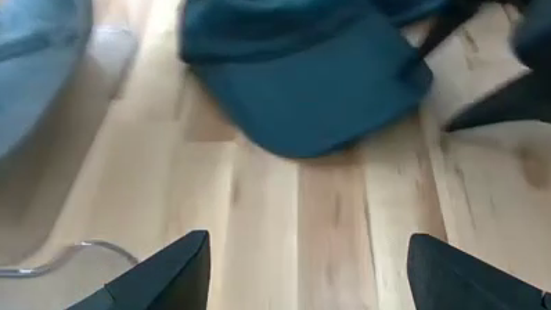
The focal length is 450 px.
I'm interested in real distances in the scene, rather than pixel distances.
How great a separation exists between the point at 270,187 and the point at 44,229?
0.482ft

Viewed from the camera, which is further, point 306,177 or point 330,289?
point 306,177

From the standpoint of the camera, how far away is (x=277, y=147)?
30.8cm

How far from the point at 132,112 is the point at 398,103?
0.20 metres

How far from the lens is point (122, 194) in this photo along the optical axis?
0.30 metres

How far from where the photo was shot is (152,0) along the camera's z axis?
43.7cm

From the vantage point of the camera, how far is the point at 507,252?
0.836 feet

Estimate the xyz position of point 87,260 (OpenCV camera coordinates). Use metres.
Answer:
(-0.113, 0.064, 0.268)

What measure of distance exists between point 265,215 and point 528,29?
0.17 meters

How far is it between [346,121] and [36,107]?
188 millimetres

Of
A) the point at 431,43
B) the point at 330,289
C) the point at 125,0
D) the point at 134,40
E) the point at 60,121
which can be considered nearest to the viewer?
the point at 330,289

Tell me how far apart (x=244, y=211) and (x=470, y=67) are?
0.698ft

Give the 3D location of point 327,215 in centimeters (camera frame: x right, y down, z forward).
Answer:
(3.2, 3.8, 27.8)

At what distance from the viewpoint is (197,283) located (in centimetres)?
9.0

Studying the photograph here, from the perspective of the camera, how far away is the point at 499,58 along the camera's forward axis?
14.03 inches

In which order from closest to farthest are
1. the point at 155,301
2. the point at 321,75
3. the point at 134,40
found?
the point at 155,301 → the point at 321,75 → the point at 134,40

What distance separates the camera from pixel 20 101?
25.5cm

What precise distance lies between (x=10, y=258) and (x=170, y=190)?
10.5 centimetres

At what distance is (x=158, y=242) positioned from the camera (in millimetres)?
272

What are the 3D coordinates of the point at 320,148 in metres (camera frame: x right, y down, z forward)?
(0.030, -0.004, 0.297)

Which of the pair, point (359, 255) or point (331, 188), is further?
point (331, 188)

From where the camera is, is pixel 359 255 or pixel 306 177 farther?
pixel 306 177

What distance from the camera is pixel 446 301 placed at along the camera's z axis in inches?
3.42
